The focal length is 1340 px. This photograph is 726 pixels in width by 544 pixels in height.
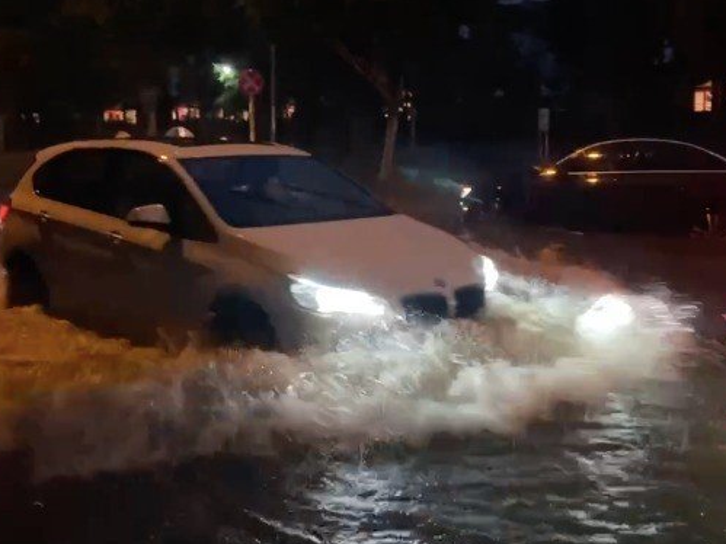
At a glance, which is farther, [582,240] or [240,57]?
[240,57]

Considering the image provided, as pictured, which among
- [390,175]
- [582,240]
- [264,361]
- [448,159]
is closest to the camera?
[264,361]

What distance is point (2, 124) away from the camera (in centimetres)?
5402

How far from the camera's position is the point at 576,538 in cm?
545

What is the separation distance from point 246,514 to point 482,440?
162cm

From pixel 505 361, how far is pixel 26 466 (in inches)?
127

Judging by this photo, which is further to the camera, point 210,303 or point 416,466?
point 210,303

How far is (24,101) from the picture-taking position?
170 feet

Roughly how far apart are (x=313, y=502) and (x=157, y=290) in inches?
115

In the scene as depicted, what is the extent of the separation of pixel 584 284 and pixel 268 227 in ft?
16.5

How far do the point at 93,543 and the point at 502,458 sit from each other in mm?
2169

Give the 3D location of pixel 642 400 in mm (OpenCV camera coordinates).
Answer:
(1642, 757, 7847)

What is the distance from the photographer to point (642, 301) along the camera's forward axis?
11619 millimetres

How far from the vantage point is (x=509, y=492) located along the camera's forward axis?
6.08 metres

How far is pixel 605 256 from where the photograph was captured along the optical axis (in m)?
14.9

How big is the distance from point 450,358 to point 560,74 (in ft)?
143

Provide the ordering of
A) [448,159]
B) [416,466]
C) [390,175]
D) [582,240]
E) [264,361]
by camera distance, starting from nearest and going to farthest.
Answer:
[416,466]
[264,361]
[582,240]
[390,175]
[448,159]

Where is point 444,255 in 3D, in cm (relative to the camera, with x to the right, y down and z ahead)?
(51, -11, 839)

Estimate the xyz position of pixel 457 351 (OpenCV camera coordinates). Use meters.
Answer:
(0.58, 0.49, 8.24)

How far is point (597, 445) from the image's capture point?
687 centimetres

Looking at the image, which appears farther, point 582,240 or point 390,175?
point 390,175

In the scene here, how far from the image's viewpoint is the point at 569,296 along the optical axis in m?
11.6

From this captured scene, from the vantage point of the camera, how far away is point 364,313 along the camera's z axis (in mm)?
7663
